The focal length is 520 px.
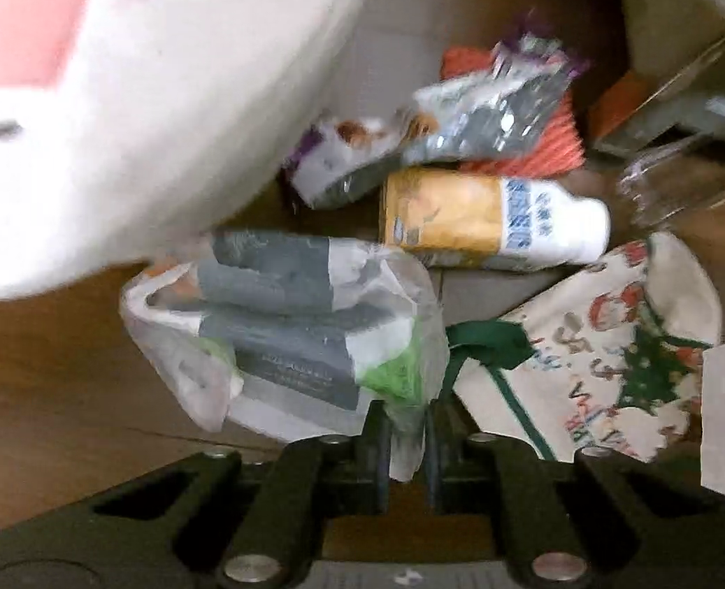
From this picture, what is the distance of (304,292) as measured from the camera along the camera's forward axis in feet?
0.474

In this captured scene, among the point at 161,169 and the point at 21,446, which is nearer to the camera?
the point at 161,169

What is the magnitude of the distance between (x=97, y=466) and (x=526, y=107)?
1.053 ft

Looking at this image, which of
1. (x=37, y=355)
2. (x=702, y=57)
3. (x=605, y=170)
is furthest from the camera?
(x=605, y=170)

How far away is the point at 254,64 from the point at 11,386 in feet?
0.891

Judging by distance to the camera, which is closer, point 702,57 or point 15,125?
point 15,125

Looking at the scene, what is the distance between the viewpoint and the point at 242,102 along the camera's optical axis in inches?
5.25

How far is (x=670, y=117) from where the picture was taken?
247 millimetres

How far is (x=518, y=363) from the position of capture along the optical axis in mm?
281

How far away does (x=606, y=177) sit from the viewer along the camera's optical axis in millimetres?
318

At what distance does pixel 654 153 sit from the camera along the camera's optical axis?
31.9 centimetres

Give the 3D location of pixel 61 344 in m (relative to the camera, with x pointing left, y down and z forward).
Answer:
(0.185, 0.031, 0.283)

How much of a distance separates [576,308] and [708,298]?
0.292 feet

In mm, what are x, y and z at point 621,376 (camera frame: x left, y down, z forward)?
(-154, 50, 284)

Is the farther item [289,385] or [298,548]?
[289,385]

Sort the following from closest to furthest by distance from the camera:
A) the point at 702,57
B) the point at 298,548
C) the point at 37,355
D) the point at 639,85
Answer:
the point at 298,548 → the point at 702,57 → the point at 639,85 → the point at 37,355

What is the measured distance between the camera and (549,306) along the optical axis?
28.9 centimetres

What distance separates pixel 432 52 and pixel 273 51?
22.2cm

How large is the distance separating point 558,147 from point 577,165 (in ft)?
0.062

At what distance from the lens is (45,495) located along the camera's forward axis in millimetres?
270

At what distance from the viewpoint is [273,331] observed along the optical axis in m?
0.137

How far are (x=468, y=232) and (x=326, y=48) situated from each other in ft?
0.441

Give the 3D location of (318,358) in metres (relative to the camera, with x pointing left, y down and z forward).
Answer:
(0.011, 0.016, 0.133)
